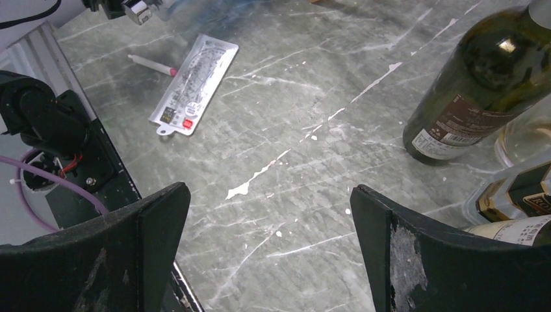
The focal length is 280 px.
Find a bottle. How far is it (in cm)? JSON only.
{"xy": [492, 81], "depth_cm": 20.4}
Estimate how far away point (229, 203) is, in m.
0.40
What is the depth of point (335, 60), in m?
0.44
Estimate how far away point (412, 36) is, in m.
0.43
